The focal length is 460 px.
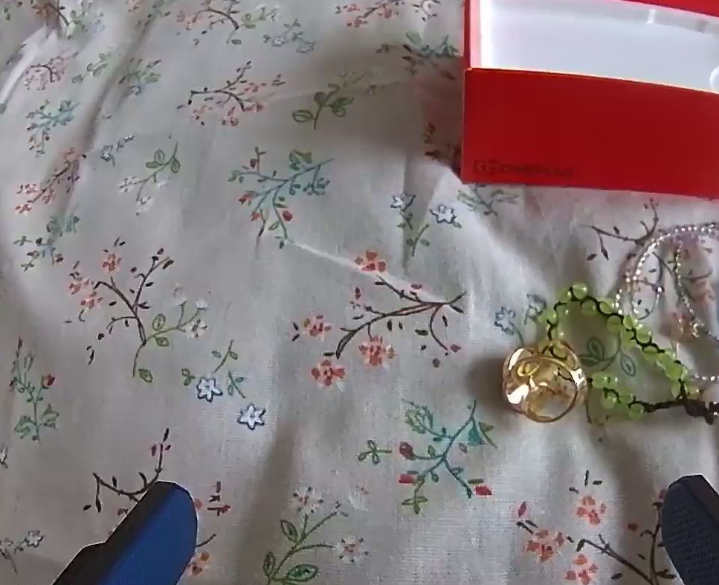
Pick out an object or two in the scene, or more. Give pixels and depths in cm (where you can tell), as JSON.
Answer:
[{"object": "open red box", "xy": [654, 142], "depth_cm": 18.1}, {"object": "gold ornament", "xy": [543, 379], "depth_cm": 17.1}, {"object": "green bead bracelet", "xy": [618, 357]}]

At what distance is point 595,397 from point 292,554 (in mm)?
112

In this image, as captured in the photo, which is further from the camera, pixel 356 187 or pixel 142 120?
pixel 142 120

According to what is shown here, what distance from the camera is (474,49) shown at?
0.185 m

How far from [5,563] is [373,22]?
31.9 centimetres

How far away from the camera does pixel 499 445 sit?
0.165m

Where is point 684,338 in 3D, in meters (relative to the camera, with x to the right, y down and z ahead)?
(0.117, 0.016, 0.171)

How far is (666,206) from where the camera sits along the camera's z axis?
0.643ft

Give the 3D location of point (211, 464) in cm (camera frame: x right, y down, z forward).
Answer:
(-5.2, 5.8, 17.6)

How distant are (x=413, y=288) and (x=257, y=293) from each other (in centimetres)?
5.9

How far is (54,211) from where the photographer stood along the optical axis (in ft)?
0.868

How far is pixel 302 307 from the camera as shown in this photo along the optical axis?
0.198 metres

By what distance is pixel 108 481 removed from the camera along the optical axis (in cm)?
17.8

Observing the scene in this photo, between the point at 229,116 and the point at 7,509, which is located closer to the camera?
the point at 7,509

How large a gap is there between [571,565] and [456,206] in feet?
0.449

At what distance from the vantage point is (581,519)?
14.8 centimetres

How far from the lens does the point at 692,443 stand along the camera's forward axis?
15.1cm

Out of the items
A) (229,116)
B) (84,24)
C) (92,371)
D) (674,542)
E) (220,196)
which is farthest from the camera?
(84,24)
